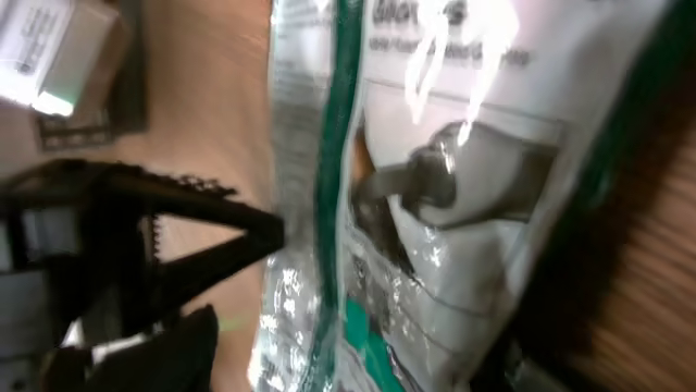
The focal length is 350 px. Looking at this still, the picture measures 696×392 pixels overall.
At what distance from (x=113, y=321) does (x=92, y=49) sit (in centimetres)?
9.8

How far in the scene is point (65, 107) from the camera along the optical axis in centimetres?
11.8

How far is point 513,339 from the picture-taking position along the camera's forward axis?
2.91 inches

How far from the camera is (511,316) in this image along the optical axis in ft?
0.278

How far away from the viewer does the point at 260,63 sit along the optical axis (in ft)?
0.570

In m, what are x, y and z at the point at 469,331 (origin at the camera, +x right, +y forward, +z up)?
(0.028, 0.079, -0.031)

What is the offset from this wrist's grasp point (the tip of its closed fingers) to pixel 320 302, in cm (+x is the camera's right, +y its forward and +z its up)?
(-1.0, 4.5, -0.8)

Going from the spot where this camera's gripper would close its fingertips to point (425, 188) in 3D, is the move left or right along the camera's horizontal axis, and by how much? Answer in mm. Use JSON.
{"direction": "right", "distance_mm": 19}

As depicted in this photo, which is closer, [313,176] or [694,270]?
[694,270]

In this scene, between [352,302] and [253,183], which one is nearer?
[352,302]

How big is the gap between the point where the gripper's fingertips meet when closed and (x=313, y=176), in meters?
0.056

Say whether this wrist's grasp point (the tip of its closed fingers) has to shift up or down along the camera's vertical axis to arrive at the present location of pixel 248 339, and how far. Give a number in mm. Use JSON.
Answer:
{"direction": "down", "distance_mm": 66}

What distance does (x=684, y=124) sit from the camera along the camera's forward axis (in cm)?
5.7

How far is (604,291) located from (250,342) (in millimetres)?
224

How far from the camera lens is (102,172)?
137 millimetres

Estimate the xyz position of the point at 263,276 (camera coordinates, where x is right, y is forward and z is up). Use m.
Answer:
(-0.048, 0.210, -0.048)

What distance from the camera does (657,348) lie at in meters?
0.064

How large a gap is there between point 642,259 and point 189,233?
13.58 inches

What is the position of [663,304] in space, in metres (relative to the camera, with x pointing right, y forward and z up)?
(0.057, 0.063, -0.020)

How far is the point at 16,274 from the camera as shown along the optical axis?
10.1 cm

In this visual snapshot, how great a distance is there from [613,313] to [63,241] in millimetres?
143

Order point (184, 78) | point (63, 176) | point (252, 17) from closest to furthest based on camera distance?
point (63, 176)
point (252, 17)
point (184, 78)

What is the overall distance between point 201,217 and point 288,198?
38 millimetres

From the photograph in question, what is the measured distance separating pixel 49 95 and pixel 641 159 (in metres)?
0.159

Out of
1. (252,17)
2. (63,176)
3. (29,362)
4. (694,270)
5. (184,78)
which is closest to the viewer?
(694,270)

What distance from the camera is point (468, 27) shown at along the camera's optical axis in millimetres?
66
